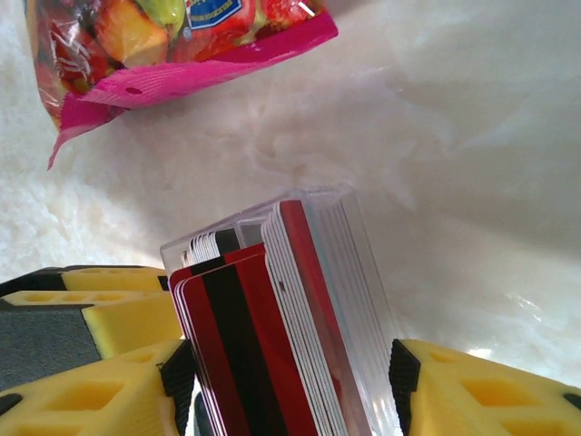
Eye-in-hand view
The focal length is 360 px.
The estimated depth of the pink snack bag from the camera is 17.5cm.
